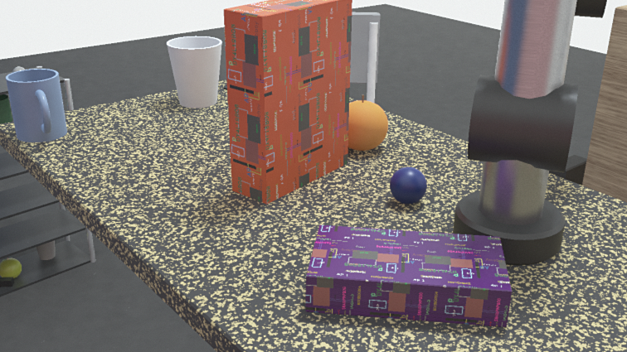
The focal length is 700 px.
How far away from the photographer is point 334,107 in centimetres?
85.8

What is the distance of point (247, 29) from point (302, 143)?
156 millimetres

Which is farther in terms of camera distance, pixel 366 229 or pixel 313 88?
pixel 313 88

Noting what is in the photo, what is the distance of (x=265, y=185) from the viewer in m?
0.795

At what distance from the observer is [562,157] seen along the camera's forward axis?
0.639 meters

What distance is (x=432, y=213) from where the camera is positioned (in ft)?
2.584

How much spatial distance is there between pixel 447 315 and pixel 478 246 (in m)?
0.082

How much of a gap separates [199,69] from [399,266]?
1.918ft

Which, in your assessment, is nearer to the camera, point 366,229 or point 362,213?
point 366,229

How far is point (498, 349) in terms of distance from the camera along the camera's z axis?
1.859 ft

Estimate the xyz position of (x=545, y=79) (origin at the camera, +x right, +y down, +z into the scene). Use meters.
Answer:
(0.213, -0.089, 0.639)

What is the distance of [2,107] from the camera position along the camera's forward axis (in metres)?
2.207

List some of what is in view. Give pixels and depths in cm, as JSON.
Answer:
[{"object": "box", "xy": [288, 91], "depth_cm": 78.1}, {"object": "ball", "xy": [408, 185], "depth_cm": 78.2}, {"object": "mug", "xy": [36, 105], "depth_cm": 95.5}]

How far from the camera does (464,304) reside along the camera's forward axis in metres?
0.588

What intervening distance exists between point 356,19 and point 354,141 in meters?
1.462

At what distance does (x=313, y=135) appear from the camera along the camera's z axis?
84.0cm

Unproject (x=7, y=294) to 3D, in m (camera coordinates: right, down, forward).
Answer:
(-0.997, 0.386, 2.310)
